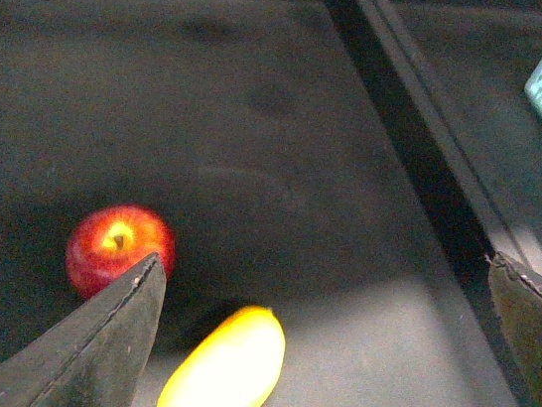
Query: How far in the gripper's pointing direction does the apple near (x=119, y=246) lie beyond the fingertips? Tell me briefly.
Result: About 13.9 cm along the axis.
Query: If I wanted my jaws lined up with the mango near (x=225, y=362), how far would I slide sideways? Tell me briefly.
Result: That's 5.1 cm left.
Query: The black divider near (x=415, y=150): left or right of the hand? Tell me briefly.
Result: Right, I think.
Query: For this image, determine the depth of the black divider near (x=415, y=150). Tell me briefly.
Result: Depth: 45.9 cm.
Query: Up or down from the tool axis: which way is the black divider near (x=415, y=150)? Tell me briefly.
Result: The gripper should go down.
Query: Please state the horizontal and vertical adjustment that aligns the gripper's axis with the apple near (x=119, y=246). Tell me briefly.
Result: Move 12.7 cm left and 11.4 cm down.
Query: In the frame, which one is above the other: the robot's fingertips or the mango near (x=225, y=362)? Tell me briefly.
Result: The robot's fingertips appear above the mango near (x=225, y=362) in the frame.
